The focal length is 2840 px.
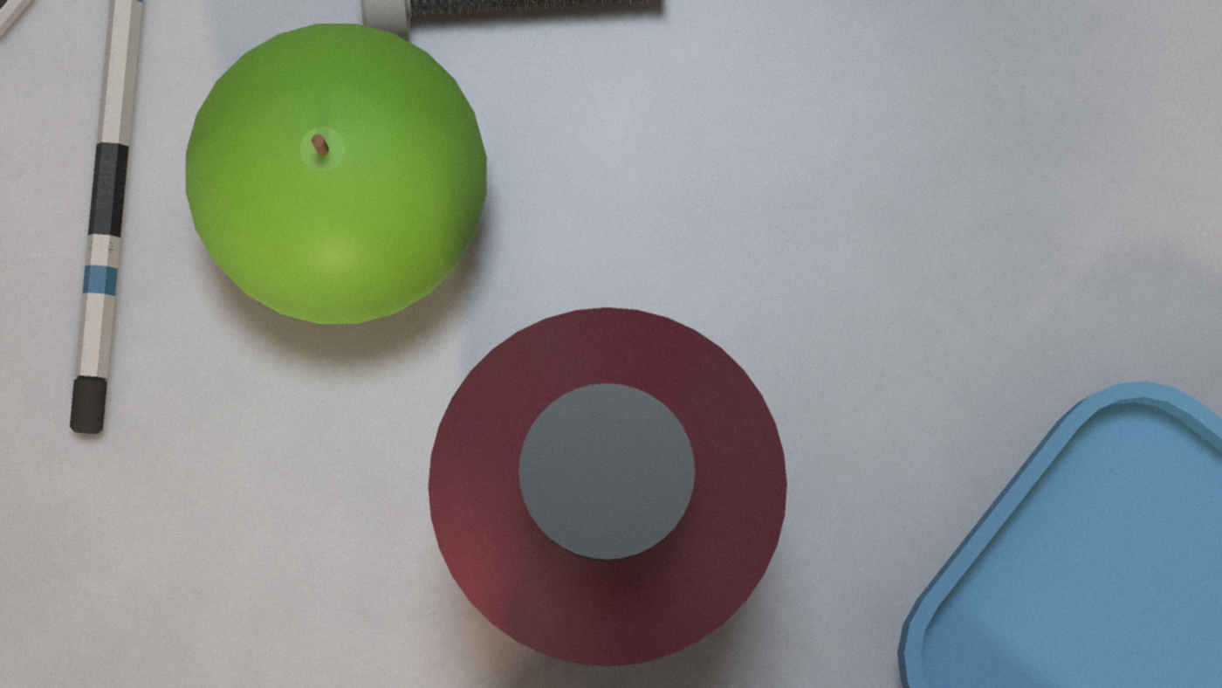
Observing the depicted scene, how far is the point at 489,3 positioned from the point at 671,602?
0.550ft

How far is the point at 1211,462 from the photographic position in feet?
2.03

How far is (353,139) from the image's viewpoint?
0.57m

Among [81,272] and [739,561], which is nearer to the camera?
[739,561]

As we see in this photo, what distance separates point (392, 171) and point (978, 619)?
161 millimetres

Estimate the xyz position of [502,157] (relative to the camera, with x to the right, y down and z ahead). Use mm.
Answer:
(-24, -41, 629)

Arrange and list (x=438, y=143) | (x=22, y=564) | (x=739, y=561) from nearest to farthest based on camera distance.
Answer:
1. (x=739, y=561)
2. (x=438, y=143)
3. (x=22, y=564)

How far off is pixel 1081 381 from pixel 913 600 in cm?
6.1

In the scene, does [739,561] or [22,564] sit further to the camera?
[22,564]

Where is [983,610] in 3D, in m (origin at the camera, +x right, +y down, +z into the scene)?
(0.081, 0.058, 0.615)

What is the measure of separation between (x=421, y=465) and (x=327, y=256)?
2.64 inches

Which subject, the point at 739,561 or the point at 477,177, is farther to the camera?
the point at 477,177

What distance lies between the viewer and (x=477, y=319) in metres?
0.62

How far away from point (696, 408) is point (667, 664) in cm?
12.2

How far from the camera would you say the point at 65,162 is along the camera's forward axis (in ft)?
2.06

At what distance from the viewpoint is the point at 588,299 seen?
62.6cm

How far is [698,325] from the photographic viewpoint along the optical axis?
625mm

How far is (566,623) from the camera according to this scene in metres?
0.51

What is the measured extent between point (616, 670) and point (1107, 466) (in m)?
0.12

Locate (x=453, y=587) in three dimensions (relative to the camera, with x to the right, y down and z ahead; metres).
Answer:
(-0.034, 0.053, 0.619)

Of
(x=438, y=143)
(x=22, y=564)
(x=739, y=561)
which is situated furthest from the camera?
(x=22, y=564)

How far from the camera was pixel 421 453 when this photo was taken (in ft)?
2.04

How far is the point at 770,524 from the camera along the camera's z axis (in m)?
0.52
